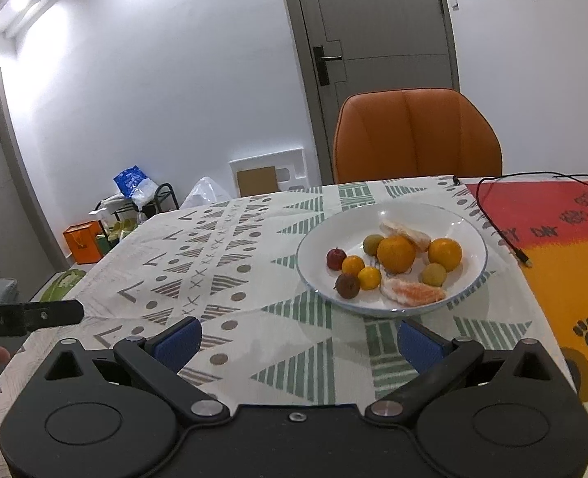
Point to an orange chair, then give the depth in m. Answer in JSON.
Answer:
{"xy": [416, 139], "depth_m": 0.775}

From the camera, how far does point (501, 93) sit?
0.989m

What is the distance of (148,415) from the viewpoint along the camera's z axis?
0.049m

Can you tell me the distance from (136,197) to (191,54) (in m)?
0.969

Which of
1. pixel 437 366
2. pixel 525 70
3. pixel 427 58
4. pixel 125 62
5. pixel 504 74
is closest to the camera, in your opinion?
pixel 437 366

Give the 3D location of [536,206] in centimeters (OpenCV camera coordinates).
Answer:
(40.6, -5.8, 39.5)

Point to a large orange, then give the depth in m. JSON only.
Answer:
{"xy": [396, 253], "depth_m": 0.309}

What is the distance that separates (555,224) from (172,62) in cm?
198.4

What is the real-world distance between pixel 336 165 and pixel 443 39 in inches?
51.86

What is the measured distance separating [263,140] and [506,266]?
166.1cm

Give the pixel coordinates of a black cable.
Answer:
(494, 222)

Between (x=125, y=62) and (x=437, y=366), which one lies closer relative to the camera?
(x=437, y=366)

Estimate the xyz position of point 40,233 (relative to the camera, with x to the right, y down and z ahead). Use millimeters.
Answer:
(-2288, -70, 2060)

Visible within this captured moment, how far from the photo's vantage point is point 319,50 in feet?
4.770

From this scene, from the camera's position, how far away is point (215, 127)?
1.754 meters

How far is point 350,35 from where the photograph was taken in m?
1.385

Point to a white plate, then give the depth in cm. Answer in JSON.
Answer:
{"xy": [470, 238], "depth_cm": 30.2}

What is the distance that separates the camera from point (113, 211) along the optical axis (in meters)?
1.950

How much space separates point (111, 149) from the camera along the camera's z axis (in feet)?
6.184

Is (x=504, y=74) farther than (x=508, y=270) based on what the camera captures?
Yes

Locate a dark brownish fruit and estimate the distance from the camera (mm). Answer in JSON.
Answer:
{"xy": [347, 286], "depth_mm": 295}

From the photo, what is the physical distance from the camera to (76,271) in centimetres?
215.8

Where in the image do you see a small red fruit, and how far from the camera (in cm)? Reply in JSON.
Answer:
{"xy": [335, 257], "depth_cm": 34.4}
